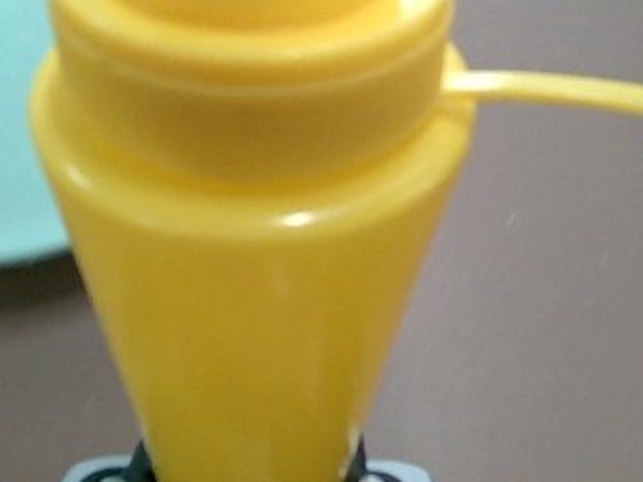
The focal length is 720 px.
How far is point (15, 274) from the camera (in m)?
0.26
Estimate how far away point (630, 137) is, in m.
0.30
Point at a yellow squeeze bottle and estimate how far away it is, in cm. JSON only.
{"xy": [252, 141], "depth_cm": 7.1}
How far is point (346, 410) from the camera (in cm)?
9.8
